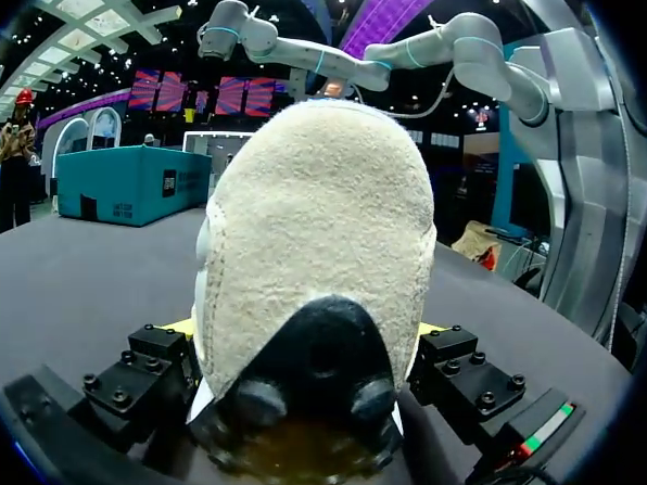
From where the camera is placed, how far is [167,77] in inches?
134.05

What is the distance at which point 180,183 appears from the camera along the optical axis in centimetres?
43.5

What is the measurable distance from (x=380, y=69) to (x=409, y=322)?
768mm

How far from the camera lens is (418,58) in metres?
0.424

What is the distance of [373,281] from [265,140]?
0.140ft

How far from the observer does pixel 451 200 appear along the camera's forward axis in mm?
4040

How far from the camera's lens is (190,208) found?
1.645 ft

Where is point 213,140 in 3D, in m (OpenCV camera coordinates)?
(-2.752, -2.557, 4.887)

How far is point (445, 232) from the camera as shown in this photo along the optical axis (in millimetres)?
4172

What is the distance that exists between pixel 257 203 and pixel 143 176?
0.384 meters

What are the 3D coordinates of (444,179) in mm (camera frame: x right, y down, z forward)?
(2536, -1290, 4194)

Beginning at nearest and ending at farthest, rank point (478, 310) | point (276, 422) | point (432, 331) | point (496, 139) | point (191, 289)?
point (276, 422) < point (432, 331) < point (191, 289) < point (478, 310) < point (496, 139)

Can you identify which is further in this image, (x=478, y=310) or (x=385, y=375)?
(x=478, y=310)

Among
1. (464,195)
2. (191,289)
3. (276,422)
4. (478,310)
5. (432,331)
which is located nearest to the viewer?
(276,422)

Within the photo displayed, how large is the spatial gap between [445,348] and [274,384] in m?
0.060

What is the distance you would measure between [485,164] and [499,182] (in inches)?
68.25

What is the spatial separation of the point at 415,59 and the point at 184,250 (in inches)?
27.19

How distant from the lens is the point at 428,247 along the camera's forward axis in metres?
0.056

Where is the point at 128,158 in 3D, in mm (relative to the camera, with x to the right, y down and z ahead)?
(-326, -139, 262)

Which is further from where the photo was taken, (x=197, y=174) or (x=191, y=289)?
(x=197, y=174)

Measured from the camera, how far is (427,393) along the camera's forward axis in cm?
6.4

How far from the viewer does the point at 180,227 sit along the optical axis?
1.120 ft
